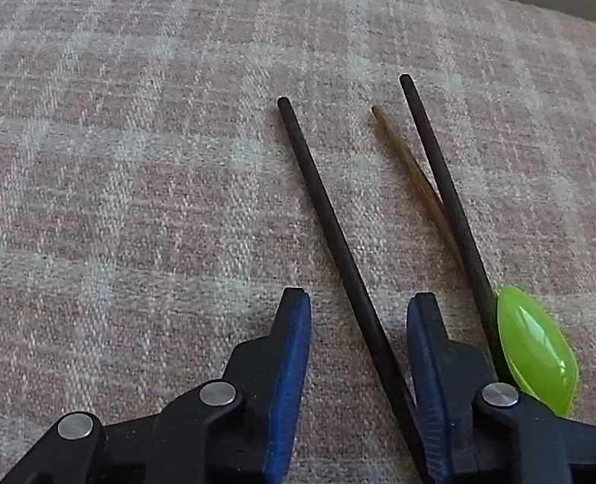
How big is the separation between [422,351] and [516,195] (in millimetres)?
90

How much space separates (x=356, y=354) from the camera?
12.5 centimetres

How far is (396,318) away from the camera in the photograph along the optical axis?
0.13 m

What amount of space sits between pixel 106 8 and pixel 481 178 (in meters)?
0.17

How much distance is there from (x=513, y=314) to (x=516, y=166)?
0.223ft

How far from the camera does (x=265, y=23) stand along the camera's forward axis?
0.594 feet

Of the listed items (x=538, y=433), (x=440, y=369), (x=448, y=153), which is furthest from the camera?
(x=448, y=153)

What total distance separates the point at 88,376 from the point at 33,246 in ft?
0.14

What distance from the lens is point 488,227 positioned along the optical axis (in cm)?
14.8

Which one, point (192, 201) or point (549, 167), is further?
point (549, 167)

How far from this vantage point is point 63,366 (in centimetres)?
11.3

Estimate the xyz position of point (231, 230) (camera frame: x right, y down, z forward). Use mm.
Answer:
(-19, -3, 138)

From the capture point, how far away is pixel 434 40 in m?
0.19

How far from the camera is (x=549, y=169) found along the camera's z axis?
16.4cm

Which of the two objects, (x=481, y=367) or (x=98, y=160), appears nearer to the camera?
(x=481, y=367)

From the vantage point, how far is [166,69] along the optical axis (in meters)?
0.16

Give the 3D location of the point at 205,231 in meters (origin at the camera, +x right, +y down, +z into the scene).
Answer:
(-0.027, -0.003, 0.137)

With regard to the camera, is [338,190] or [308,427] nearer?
[308,427]

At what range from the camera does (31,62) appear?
159 millimetres

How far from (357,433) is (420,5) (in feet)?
0.63

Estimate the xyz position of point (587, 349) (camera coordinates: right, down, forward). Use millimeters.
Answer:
(92, 38, 130)

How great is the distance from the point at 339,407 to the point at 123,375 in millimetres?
57

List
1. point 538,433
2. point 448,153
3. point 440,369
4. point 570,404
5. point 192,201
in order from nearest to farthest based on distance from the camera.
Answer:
point 538,433 → point 440,369 → point 570,404 → point 192,201 → point 448,153
